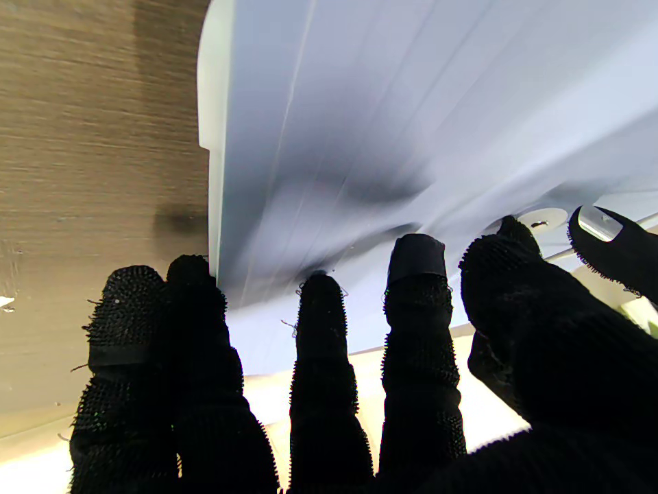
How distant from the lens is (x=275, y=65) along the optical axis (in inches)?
2.62

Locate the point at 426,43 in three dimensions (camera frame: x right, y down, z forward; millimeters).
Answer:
(18, -38, 70)

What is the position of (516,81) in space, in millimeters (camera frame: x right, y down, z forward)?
(42, -37, 85)

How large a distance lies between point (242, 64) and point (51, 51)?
38mm

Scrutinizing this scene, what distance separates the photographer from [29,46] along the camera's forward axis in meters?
0.067

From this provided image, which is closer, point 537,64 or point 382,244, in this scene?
point 537,64

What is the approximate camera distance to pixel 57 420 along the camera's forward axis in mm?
378

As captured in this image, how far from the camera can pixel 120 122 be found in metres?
0.087

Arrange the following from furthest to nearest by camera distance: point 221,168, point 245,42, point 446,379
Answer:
point 446,379, point 221,168, point 245,42

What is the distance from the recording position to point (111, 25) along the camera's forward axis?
0.220 ft

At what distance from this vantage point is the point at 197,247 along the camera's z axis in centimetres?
14.7

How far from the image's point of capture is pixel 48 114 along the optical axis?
8.0cm

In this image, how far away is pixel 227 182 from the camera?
89 millimetres

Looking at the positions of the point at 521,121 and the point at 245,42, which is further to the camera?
the point at 521,121

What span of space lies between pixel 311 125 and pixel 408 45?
24mm

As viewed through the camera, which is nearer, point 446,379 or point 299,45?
point 299,45

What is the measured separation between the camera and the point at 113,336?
0.080 m

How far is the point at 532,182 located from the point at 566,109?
0.103 ft

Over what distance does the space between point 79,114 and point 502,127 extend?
10.2 cm

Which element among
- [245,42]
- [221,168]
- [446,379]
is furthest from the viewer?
[446,379]

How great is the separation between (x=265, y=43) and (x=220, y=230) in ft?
0.181

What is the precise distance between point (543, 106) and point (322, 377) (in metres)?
0.095

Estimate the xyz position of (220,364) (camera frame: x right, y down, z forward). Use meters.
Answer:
(-0.028, 0.031, 0.097)
